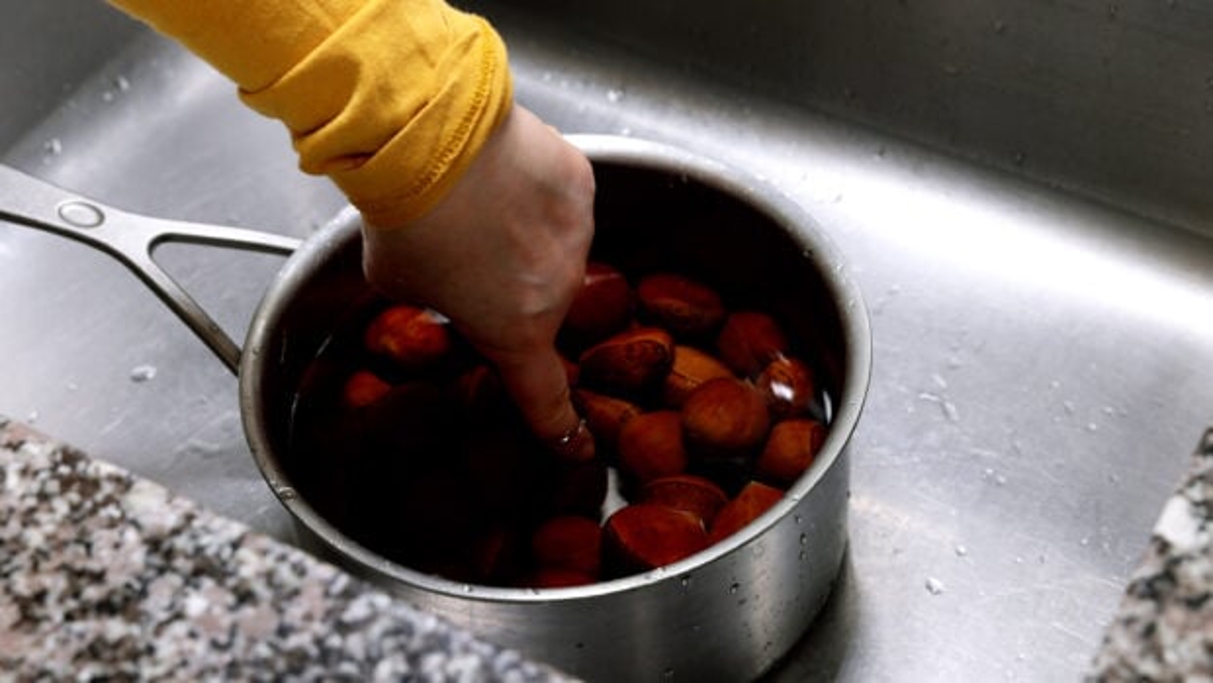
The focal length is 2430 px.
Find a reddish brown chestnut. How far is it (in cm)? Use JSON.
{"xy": [650, 537], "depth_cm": 76.8}
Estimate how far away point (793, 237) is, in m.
0.821
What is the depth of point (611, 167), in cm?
85.4
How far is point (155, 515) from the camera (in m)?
0.527
